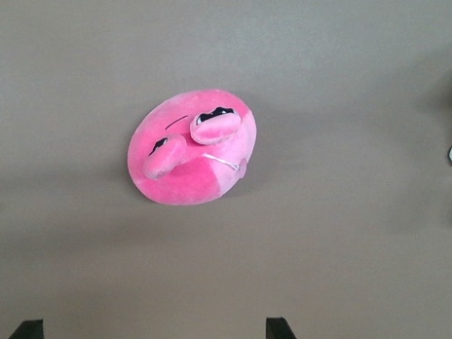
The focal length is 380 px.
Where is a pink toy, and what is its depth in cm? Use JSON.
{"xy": [192, 146], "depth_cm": 44.7}
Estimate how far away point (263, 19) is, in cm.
56.0
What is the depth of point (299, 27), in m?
0.56
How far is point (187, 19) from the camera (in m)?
0.56
